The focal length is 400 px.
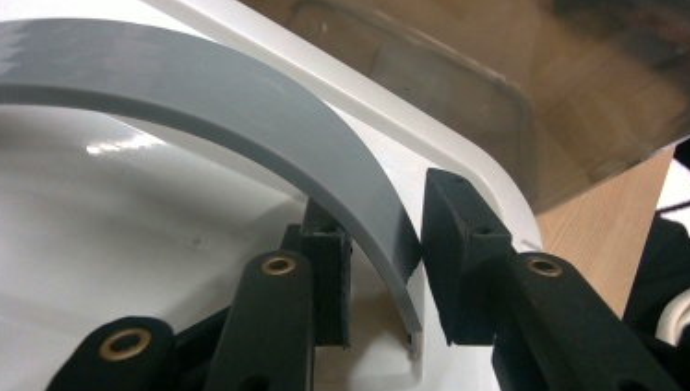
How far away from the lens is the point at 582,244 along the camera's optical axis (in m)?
0.242

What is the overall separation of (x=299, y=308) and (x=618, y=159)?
0.179 meters

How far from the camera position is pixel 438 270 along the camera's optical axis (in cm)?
9.2

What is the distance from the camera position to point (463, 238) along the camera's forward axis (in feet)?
0.253

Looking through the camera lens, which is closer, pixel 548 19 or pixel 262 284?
pixel 262 284

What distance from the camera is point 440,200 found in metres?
0.092

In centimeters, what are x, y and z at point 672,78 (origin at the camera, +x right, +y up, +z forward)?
(11.9, 4.3, 14.2)

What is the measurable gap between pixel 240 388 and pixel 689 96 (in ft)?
0.590

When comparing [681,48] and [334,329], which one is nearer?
[334,329]

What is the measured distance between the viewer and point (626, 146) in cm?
17.2

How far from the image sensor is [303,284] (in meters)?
0.067

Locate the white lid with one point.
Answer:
(98, 209)

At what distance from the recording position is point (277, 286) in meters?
0.066

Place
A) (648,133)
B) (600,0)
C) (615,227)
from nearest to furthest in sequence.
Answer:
(600,0)
(648,133)
(615,227)

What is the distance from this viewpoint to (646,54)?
0.456 ft

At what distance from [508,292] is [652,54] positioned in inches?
4.89

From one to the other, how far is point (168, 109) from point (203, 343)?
3.9 centimetres

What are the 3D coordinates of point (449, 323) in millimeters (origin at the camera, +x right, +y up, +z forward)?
(22, -27, 85)
